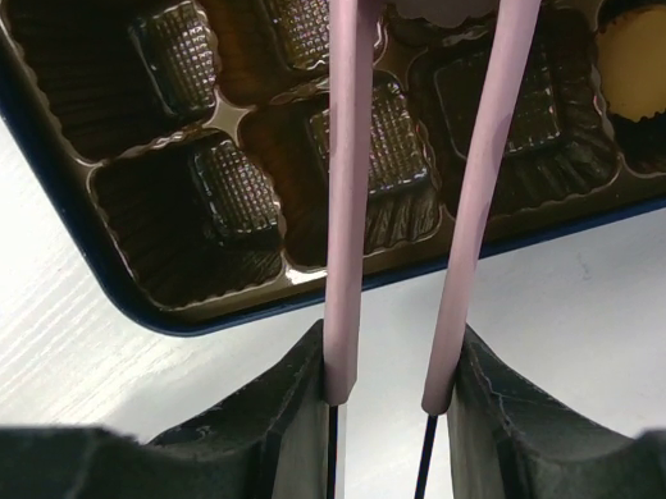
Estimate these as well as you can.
From the viewpoint of this photo, the spot at 199,55 is 17.8 cm away.
From the viewpoint of this photo, the spot at 506,338 is 19.7 cm away.
From the viewpoint of this photo, the spot at 352,316 is 11.3 cm away.
From the viewpoint of this photo, the spot at 658,273 is 17.8 cm away.
From the viewpoint of this photo, the spot at 521,227 is 13.0 cm away.
From the viewpoint of this photo, the spot at 422,108 is 14.5 cm away.
